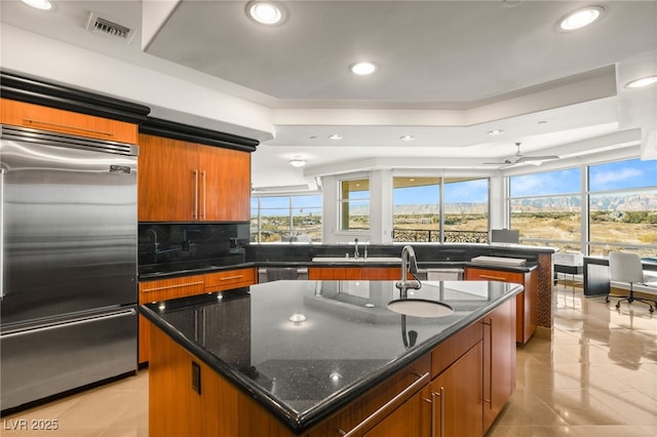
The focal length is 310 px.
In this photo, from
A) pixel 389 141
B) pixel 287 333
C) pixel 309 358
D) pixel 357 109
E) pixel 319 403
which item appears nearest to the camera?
pixel 319 403

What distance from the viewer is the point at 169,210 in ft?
10.8

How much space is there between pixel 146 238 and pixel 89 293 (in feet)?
3.16

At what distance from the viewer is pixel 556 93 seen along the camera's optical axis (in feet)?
9.66

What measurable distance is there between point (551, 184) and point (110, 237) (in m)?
8.49

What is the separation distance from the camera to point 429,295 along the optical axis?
196 cm

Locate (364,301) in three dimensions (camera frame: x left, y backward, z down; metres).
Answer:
(-0.21, -1.80, 0.48)

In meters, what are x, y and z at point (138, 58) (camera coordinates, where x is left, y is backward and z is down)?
(1.54, -2.53, -1.29)

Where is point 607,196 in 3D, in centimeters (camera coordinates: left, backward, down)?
(-563, -631, -45)

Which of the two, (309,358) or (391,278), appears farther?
(391,278)

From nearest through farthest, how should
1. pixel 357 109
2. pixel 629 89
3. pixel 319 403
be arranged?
1. pixel 319 403
2. pixel 629 89
3. pixel 357 109

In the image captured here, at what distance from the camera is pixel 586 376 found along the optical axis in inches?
109

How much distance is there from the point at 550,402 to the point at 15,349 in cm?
392

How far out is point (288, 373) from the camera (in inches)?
38.0

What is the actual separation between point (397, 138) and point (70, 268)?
3676mm

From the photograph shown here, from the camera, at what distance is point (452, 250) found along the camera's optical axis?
161 inches

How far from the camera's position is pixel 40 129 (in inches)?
89.3

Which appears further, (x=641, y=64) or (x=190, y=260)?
(x=190, y=260)

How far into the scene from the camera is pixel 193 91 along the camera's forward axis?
2988mm

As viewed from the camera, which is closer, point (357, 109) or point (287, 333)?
point (287, 333)

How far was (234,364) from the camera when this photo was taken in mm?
1006

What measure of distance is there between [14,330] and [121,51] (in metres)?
2.16

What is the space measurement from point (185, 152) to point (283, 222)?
932cm
